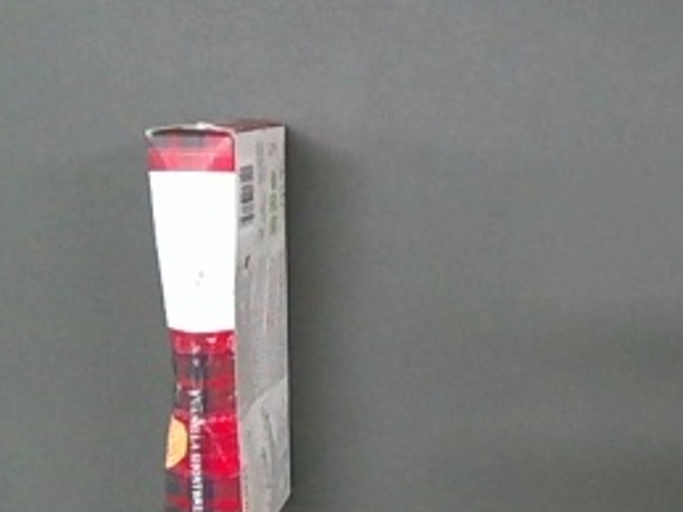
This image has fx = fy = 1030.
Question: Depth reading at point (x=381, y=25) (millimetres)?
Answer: 530

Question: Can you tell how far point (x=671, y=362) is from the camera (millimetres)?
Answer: 528

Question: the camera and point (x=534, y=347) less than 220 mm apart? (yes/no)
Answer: no

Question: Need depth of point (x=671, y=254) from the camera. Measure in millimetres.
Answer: 520

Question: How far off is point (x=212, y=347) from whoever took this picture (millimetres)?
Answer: 465

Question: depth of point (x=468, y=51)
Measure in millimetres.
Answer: 525

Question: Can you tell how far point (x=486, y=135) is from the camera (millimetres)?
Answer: 530

